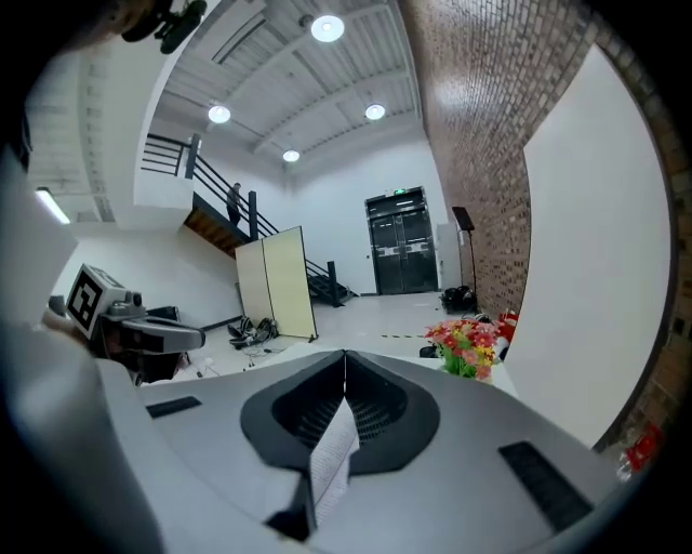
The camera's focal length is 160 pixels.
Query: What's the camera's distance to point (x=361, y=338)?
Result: 2.386m from the camera.
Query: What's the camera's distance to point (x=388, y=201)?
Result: 4.917m from the camera.
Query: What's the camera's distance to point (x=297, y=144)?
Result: 5.050m from the camera.
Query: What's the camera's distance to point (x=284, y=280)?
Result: 2.598m from the camera.
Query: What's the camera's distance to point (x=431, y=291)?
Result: 4.654m from the camera.
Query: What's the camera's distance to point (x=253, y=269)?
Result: 2.864m from the camera.
